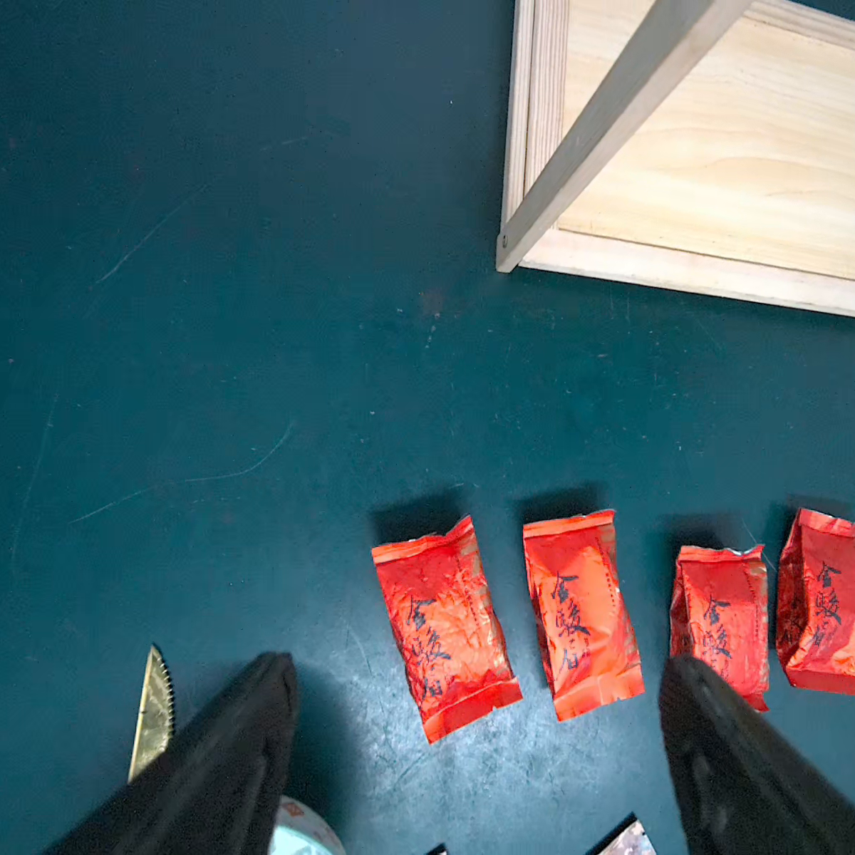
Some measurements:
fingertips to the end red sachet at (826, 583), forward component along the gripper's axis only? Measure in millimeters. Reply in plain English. For the fingertips to be even with the end red sachet at (826, 583), the arm must advance 156 mm.
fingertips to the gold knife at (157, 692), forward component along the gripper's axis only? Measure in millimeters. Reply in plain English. For the fingertips to be even with the gold knife at (157, 692), the arm must advance 89 mm.
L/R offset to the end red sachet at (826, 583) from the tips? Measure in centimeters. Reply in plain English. The lateral move that lines the hand up with the end red sachet at (826, 583) is 21.4 cm right.
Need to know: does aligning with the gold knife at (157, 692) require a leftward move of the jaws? Yes
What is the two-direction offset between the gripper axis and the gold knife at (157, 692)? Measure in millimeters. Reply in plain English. The in-plane displacement from the gripper axis to the gold knife at (157, 692) amounts to 158 mm left and 132 mm down.
